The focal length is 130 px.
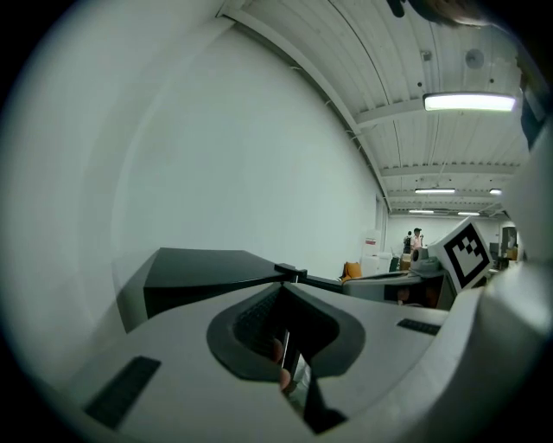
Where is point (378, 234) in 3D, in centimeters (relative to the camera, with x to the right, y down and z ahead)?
(179.3, 26.3, 200.4)

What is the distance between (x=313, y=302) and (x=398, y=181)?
4.606 metres

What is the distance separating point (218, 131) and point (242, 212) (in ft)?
1.380

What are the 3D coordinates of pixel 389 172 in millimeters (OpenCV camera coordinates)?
(2845, -1229, 2668)

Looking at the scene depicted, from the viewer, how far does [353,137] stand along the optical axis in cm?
173.4

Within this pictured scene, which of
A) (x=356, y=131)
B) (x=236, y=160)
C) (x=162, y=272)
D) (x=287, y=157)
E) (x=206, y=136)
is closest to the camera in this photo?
(x=162, y=272)

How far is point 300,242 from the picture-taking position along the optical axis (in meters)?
0.952

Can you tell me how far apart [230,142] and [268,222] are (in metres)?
0.476

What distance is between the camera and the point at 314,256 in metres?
1.088

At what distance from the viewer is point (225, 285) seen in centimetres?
23.8

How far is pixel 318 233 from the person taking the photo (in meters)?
1.116

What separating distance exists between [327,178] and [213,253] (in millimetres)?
1154

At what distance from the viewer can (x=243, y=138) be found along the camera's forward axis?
61.7cm

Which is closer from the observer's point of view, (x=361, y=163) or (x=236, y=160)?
(x=236, y=160)

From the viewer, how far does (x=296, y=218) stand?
35.99 inches

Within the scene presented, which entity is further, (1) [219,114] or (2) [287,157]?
(2) [287,157]

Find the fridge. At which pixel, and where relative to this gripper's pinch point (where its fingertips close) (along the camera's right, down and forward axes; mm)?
(199, 268), offset (-209, 69, 180)

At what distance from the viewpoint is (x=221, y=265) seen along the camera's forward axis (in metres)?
0.354
